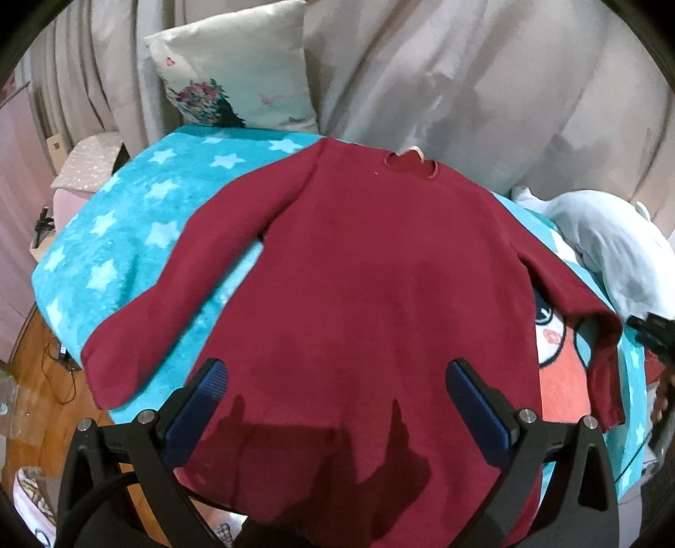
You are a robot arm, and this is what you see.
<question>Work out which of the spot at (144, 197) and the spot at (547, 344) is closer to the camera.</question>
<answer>The spot at (547, 344).</answer>
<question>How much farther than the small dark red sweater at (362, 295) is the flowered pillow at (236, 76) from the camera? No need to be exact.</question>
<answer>6 centimeters.</answer>
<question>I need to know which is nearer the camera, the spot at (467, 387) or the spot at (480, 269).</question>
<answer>The spot at (467, 387).</answer>
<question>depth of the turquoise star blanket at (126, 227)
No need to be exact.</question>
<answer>26 centimeters.</answer>
